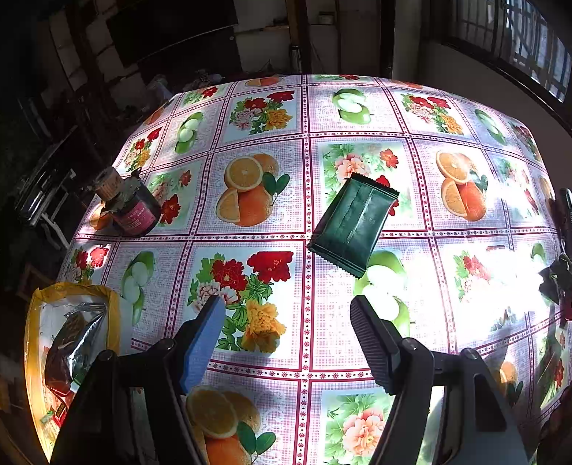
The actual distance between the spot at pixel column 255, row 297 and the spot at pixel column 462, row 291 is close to 0.193m.
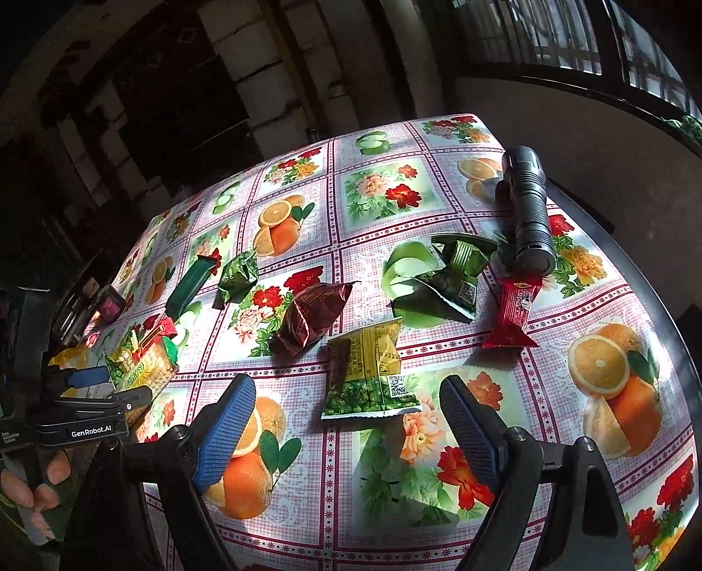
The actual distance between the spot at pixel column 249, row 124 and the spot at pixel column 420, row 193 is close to 2.305m.
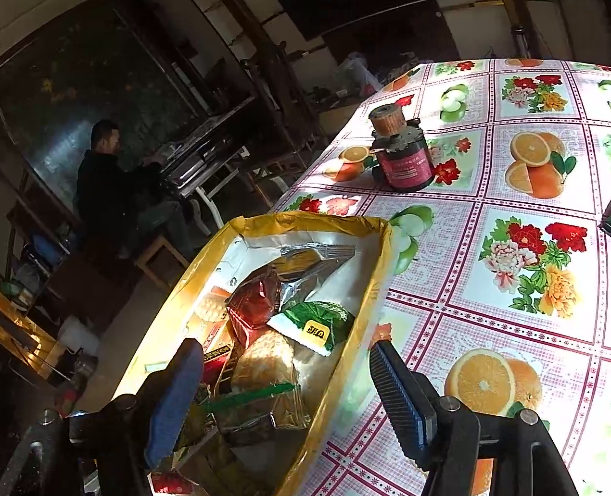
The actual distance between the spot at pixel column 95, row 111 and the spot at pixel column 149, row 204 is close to 1.619m.
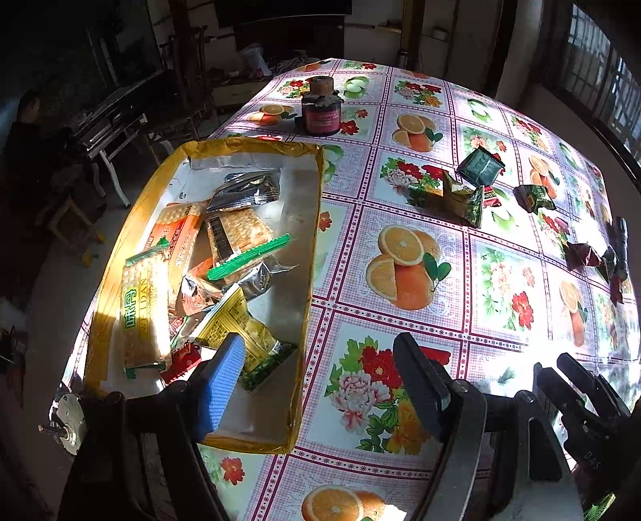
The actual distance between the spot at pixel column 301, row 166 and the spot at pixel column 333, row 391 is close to 0.245m.
